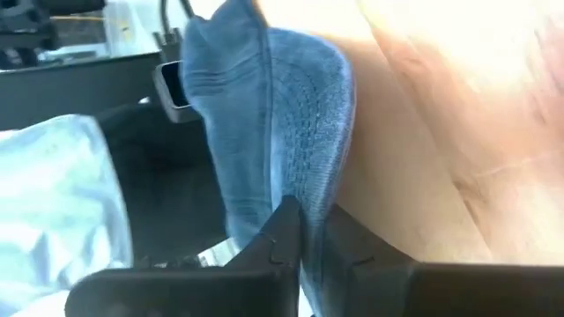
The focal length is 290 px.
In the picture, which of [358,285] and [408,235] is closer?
[358,285]

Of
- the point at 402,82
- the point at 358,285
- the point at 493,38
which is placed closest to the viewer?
the point at 358,285

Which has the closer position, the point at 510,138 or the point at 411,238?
the point at 510,138

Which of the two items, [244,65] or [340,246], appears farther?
[244,65]

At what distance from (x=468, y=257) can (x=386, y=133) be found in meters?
0.06

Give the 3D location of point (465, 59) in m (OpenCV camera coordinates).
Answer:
(0.061, -0.033, 0.093)

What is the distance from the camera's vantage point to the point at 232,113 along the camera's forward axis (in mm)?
149

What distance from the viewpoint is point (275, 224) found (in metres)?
0.08

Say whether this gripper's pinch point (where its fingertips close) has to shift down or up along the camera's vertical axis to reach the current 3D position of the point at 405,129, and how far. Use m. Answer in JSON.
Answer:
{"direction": "up", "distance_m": 0.032}

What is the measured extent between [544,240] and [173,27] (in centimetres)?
30.8

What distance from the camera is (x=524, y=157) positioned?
3.50 inches

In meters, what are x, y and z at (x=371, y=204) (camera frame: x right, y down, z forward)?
(0.048, 0.023, 0.148)

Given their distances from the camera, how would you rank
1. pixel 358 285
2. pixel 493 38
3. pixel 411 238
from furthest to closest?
1. pixel 411 238
2. pixel 493 38
3. pixel 358 285

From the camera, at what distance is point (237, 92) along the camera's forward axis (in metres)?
0.15

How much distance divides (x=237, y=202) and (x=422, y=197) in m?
0.09

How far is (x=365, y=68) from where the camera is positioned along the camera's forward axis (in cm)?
12.4

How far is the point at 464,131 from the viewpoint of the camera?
10.1 cm

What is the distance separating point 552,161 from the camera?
84mm

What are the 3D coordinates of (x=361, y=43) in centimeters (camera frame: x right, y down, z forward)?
(3.5, -5.0, 12.1)

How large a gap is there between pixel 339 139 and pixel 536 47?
0.06m

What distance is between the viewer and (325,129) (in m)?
0.10

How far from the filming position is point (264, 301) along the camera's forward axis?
36mm

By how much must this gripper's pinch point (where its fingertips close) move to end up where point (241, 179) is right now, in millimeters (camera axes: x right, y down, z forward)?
(-31, -9, 40)

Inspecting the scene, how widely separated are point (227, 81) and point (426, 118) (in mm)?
96

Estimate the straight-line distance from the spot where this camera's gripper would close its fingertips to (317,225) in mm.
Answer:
21

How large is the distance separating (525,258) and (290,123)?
3.78 inches

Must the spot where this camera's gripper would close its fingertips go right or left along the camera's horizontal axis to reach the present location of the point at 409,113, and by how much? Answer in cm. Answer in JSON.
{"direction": "right", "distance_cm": 4.2}
